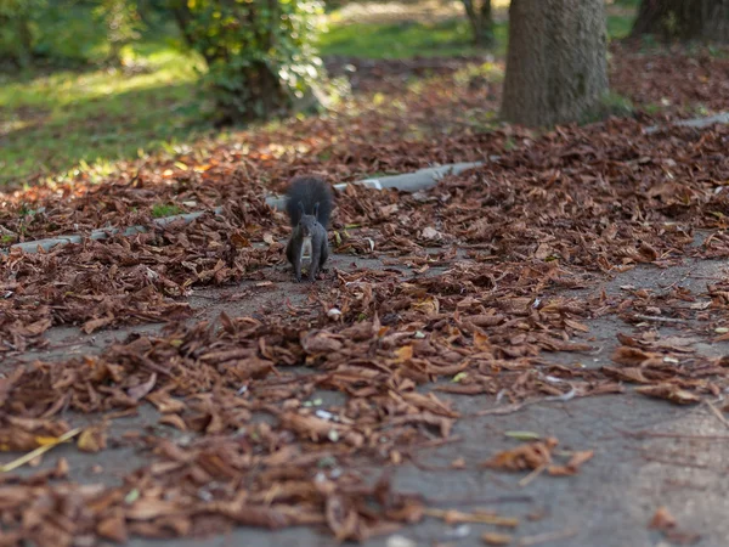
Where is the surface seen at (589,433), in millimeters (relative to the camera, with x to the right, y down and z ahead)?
(1046, 741, 3807)

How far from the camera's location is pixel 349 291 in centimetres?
553

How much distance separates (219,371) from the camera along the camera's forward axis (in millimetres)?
4375

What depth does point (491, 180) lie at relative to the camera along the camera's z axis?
25.6 ft

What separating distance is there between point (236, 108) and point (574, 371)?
26.4 feet

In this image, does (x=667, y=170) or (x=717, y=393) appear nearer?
(x=717, y=393)

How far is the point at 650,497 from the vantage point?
331 centimetres

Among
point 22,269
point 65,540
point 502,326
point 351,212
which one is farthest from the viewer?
point 351,212

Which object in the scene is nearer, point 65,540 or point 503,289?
point 65,540

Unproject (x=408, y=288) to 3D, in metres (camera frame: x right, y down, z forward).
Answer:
(0.30, 0.10, 5.48)

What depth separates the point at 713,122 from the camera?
9094mm

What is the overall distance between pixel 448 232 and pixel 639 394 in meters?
2.98

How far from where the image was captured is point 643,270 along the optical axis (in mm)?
5914

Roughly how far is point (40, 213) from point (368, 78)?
28.3 ft

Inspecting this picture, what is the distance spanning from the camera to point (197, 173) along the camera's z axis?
830 cm

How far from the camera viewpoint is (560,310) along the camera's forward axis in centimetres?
511

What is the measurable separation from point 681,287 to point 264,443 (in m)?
3.21

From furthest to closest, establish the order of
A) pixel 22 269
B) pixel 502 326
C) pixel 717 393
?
pixel 22 269 → pixel 502 326 → pixel 717 393

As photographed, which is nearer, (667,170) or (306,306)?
(306,306)

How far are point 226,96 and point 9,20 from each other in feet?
38.5

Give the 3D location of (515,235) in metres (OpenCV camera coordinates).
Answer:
(1.21, -0.31, 6.56)

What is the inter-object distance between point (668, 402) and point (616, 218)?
124 inches

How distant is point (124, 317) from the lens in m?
5.15
